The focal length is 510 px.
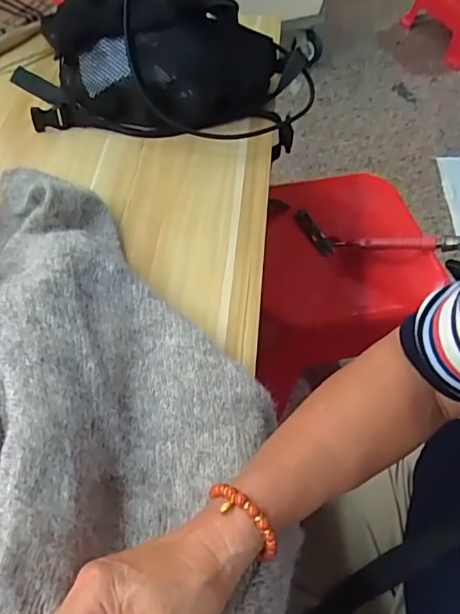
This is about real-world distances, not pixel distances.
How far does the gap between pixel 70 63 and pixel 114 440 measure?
0.484m

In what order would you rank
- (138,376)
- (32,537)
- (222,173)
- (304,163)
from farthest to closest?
(304,163) > (222,173) > (138,376) > (32,537)

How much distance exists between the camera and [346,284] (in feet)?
2.581

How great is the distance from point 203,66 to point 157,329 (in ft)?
1.113

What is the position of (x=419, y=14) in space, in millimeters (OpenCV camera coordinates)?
(784, -1225, 2283)

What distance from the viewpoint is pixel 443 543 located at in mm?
407

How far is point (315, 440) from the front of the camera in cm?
34.0

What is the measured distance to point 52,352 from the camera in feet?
1.180

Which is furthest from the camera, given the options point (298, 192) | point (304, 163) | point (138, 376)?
point (304, 163)

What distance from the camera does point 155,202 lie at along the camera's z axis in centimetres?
55.5

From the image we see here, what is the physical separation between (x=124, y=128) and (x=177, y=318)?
1.017ft

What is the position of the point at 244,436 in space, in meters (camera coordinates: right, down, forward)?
(0.010, 0.103, 0.404)

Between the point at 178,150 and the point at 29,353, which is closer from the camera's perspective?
the point at 29,353

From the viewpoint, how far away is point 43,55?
0.700 metres

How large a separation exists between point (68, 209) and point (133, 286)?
110mm

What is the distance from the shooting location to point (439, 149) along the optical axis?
1.788 meters

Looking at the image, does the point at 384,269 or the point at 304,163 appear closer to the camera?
the point at 384,269

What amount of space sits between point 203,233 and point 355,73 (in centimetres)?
179.8

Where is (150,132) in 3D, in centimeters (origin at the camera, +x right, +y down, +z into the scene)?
(-9.9, -21.4, 62.6)

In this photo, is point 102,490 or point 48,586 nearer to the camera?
point 48,586

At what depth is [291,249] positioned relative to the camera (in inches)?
32.05

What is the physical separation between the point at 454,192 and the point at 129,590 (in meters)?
1.656

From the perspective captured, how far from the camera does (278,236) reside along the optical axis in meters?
0.825
